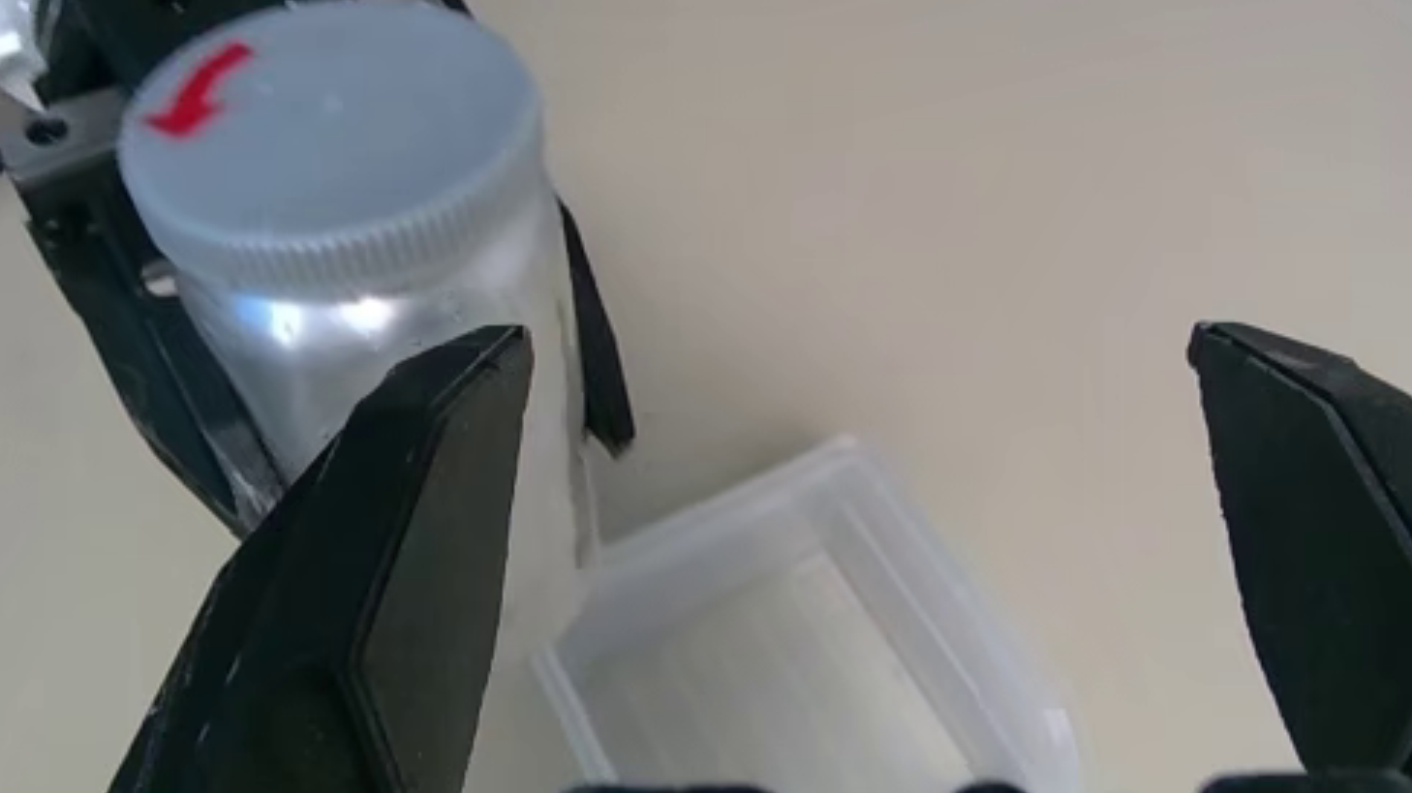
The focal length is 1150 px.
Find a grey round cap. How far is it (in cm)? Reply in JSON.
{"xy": [323, 146], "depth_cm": 13.5}
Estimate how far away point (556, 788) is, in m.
0.283
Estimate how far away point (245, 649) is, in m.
0.077
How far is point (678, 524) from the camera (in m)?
0.306
